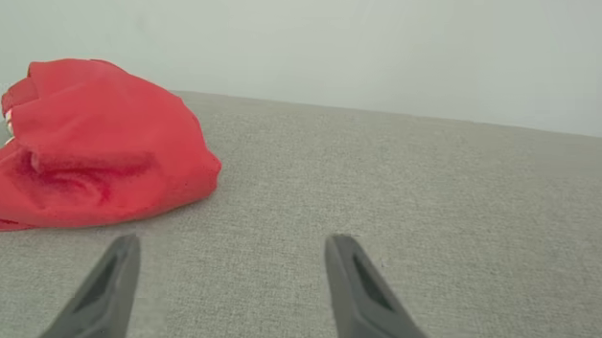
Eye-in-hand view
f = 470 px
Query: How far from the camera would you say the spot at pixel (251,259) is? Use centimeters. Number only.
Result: 26.4
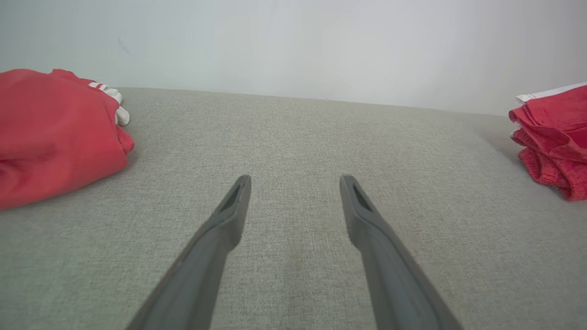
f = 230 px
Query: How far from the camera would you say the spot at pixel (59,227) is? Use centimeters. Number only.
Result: 15.0
